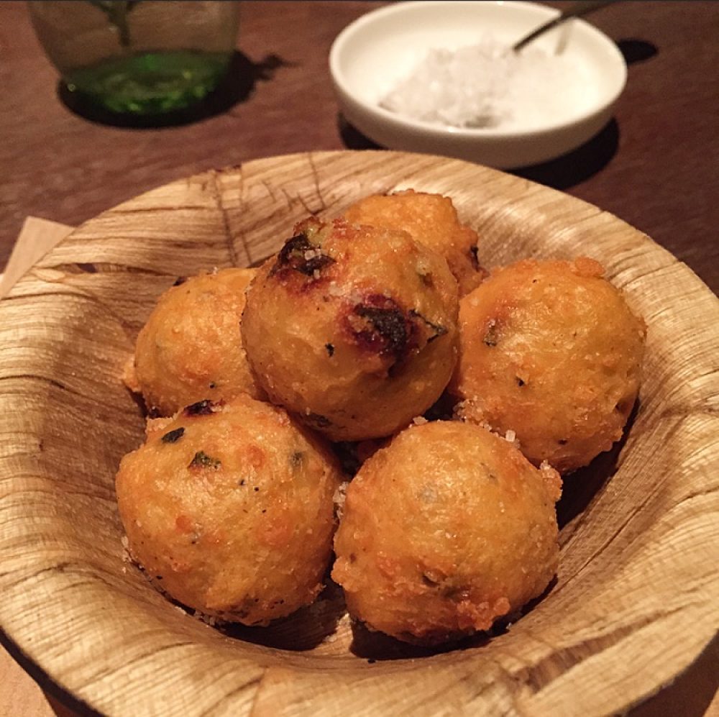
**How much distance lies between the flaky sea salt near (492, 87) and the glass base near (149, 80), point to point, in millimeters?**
101 mm.

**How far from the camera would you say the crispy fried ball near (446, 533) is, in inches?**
7.3 in.

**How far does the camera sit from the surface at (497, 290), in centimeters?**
21.0 cm.

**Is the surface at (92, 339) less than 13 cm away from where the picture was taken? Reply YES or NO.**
NO.

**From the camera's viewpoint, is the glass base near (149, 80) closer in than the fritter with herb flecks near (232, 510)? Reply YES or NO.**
NO.

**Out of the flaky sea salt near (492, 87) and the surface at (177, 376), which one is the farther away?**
The flaky sea salt near (492, 87).

